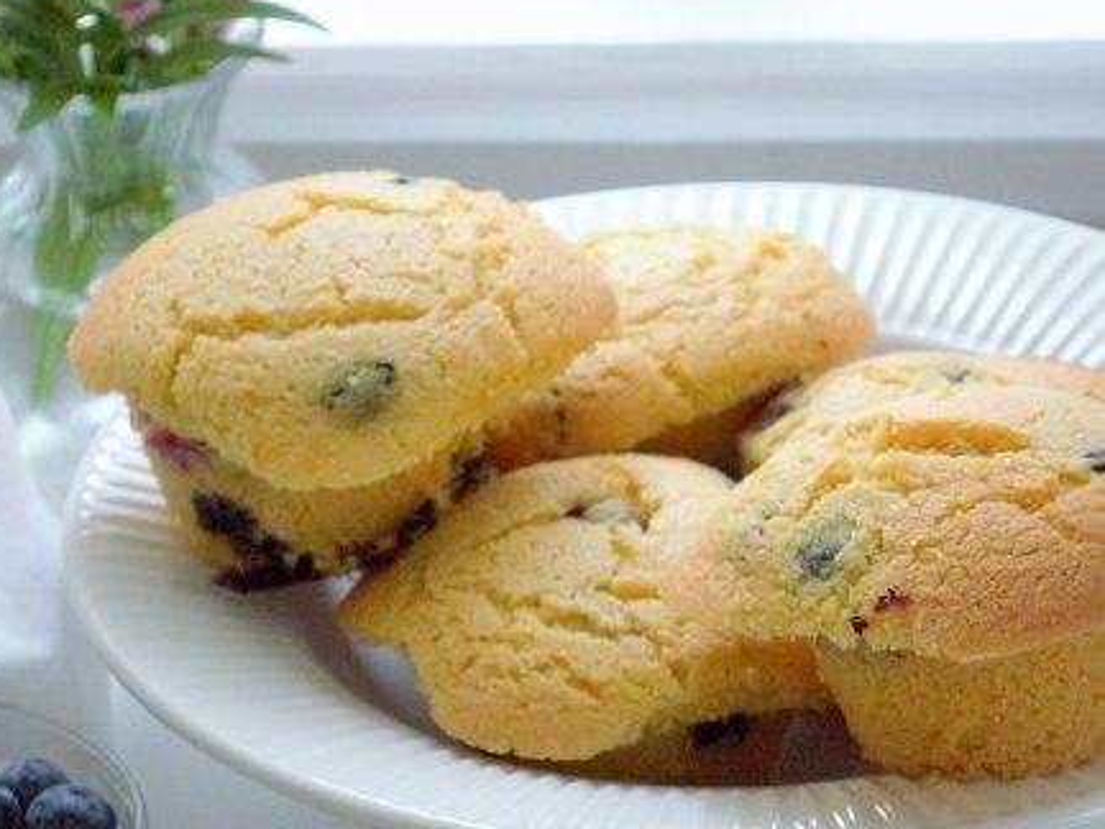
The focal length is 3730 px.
which one is more distant the muffin @ (331, 356) or the clear glass vase @ (83, 239) -> the clear glass vase
Any idea how wide the muffin @ (331, 356) is? -> 7.8 cm
